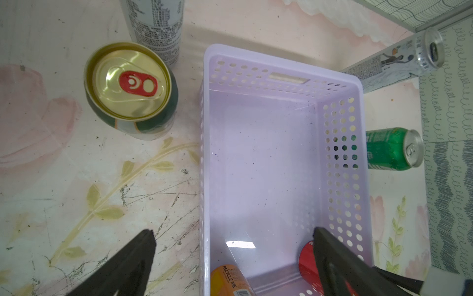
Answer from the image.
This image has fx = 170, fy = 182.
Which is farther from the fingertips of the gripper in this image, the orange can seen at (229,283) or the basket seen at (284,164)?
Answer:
basket
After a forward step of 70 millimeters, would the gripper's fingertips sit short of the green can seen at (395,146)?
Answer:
Yep.
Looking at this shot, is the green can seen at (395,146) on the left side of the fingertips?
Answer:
Nope.
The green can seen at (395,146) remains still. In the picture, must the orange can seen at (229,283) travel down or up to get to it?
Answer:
up
